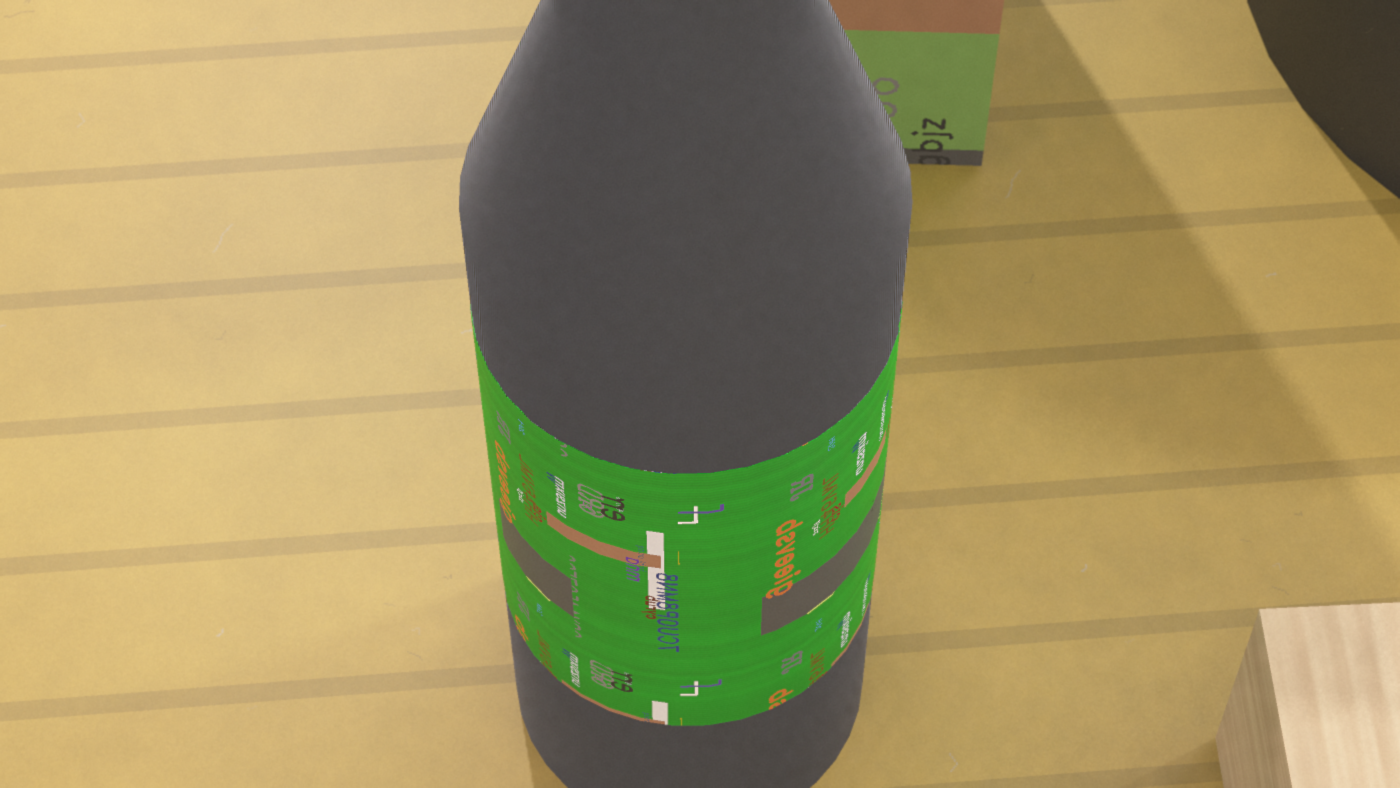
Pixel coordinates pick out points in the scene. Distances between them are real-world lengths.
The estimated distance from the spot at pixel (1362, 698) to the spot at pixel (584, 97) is 17.3 centimetres.
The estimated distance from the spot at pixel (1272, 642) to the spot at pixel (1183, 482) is 7.3 centimetres.
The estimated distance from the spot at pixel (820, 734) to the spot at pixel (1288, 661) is 7.7 centimetres.
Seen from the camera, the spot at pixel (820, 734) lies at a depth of 46.2 centimetres.
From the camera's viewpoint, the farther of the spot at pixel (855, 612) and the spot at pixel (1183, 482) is the spot at pixel (1183, 482).
